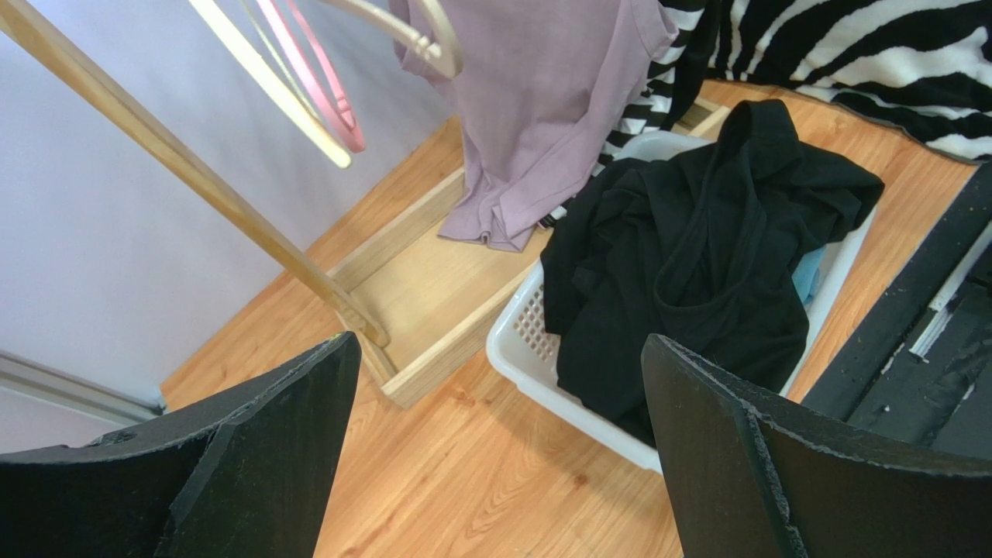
Input: How far ahead along the tool axis is the white basket at x=521, y=347 from the TCP? Give it in cm.
Output: about 21.9 cm
Input: Should the hand be moved left or right to match up with the white basket at x=521, y=347?
Output: right
